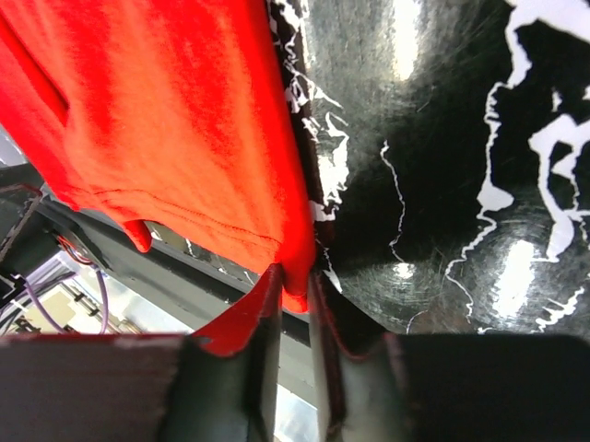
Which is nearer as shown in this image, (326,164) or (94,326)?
(326,164)

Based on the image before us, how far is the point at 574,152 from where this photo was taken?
64 millimetres

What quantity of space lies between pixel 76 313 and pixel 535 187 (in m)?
1.57

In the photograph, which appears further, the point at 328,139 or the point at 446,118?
the point at 328,139

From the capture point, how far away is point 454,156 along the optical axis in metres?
0.08

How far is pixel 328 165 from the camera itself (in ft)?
0.34

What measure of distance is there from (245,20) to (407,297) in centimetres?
9.7

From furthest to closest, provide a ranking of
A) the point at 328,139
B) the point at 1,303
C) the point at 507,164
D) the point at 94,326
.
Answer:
1. the point at 94,326
2. the point at 1,303
3. the point at 328,139
4. the point at 507,164

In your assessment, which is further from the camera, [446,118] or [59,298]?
[59,298]

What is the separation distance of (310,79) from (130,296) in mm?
512

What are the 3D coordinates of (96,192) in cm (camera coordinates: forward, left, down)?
(19.7, 11.1, -1.8)

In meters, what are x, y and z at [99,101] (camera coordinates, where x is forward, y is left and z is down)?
(0.138, 0.077, -0.048)

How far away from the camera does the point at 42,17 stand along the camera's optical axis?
0.401 ft

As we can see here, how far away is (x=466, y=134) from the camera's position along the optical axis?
0.07m

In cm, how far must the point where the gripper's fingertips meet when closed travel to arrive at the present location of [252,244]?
2.1

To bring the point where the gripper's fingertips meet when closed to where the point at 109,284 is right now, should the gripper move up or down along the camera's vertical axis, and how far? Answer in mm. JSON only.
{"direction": "down", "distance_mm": 69}

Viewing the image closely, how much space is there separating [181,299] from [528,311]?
0.29 meters

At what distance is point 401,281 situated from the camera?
12.0 cm

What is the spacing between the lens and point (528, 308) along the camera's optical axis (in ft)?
0.31

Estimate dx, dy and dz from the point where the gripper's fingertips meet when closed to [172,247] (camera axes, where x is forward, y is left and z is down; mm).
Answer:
(93, 83, -4)

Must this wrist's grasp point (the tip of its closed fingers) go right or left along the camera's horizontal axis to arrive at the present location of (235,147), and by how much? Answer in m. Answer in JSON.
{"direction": "left", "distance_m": 0.018}

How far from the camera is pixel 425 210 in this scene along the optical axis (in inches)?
3.68

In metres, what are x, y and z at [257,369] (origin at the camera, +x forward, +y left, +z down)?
(0.061, 0.007, 0.025)

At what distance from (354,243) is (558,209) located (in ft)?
0.20

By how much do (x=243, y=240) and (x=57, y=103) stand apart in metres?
0.12

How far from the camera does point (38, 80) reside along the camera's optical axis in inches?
6.62

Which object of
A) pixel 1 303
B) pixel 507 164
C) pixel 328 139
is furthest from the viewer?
pixel 1 303
